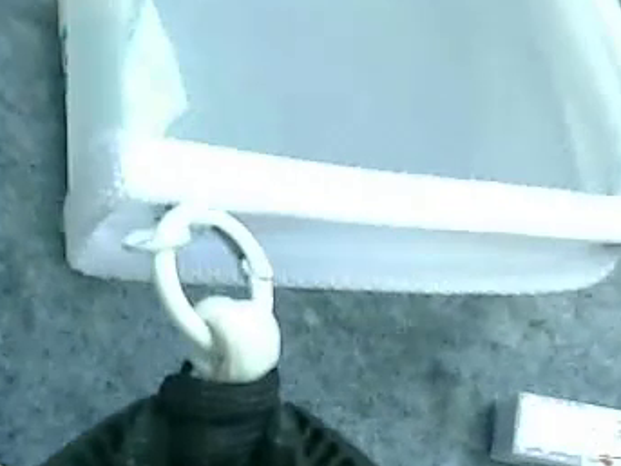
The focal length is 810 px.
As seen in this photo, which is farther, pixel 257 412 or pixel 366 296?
pixel 366 296

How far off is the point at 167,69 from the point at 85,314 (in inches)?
2.68

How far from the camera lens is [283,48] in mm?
223

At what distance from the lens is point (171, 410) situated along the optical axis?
113mm

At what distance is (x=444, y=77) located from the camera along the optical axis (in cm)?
22.9

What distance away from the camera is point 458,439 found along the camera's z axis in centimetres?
21.2

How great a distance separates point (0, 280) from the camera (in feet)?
0.677

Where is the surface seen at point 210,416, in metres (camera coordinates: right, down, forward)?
(-0.014, 0.025, 0.111)

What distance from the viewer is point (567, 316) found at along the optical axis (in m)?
0.225

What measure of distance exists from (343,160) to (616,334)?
88 millimetres

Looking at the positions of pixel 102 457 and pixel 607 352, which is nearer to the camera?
pixel 102 457

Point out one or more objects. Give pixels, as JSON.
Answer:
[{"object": "pouch", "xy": [382, 187]}]

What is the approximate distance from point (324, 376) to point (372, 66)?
85 millimetres

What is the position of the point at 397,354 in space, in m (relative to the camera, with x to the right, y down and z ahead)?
(0.023, 0.032, 0.215)

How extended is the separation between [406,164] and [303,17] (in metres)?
0.051

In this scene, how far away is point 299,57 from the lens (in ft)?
0.732

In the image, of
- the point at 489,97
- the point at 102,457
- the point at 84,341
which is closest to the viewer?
the point at 102,457

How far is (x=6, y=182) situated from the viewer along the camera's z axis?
213 millimetres
